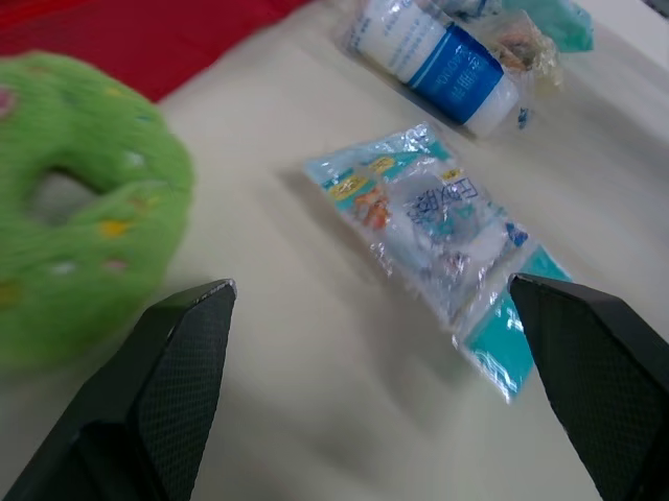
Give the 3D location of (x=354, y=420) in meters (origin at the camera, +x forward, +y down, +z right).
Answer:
(0.107, 0.044, 0.006)

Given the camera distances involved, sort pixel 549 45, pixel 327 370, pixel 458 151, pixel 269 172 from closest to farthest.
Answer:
pixel 327 370 → pixel 269 172 → pixel 458 151 → pixel 549 45

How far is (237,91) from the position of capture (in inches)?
5.99

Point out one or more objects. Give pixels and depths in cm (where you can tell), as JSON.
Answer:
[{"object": "green ring", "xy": [73, 199]}, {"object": "white bottle", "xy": [439, 63], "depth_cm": 18.8}]

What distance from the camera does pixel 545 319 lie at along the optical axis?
0.09 meters

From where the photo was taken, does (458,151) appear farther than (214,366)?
Yes

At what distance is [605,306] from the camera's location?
7.4cm

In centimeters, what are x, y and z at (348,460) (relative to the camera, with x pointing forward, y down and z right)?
(10.1, 5.2, 0.4)

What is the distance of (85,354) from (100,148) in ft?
0.16

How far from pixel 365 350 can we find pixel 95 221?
0.251 ft

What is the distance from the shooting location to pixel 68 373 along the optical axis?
8.6cm

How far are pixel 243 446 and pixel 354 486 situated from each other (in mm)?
30

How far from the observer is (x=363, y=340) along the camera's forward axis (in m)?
0.12

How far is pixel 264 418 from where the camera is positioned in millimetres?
97

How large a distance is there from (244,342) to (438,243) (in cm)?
7.2

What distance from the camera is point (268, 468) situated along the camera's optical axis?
0.300ft

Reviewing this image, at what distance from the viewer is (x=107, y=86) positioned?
0.341 feet

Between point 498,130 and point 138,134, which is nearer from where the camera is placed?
point 138,134
